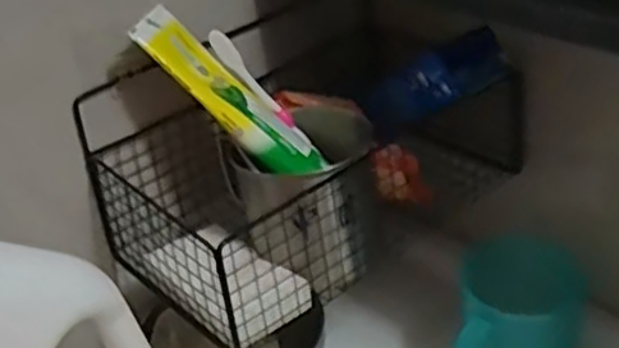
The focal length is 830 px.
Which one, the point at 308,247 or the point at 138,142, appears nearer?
the point at 308,247

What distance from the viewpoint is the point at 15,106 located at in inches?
29.10

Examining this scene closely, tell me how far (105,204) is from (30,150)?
0.266 meters

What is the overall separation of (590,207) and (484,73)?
0.550ft

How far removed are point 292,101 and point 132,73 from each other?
11.3cm

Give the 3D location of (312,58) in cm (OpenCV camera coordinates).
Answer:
(0.2, -9.1, 65.4)

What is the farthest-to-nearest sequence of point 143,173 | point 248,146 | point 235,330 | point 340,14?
point 340,14
point 143,173
point 248,146
point 235,330

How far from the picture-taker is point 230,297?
1.525 ft

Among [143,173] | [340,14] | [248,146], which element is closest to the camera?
[248,146]

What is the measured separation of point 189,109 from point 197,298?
151mm

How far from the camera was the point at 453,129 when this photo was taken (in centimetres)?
59.4

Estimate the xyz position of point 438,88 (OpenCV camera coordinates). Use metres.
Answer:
(0.081, -0.054, 0.528)

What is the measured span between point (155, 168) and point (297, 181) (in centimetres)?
13.3

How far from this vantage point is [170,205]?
61.2 cm

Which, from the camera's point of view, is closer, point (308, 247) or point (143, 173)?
point (308, 247)

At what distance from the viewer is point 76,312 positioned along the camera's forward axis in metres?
0.447

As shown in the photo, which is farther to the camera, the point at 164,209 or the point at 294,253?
the point at 164,209

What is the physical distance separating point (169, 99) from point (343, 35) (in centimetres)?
16.4

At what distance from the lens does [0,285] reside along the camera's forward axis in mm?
420

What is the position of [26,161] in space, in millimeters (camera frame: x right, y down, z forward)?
(-274, -12, 797)

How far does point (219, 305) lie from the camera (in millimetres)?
482

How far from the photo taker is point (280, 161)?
53.3 centimetres

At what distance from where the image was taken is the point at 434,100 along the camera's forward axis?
0.533 m
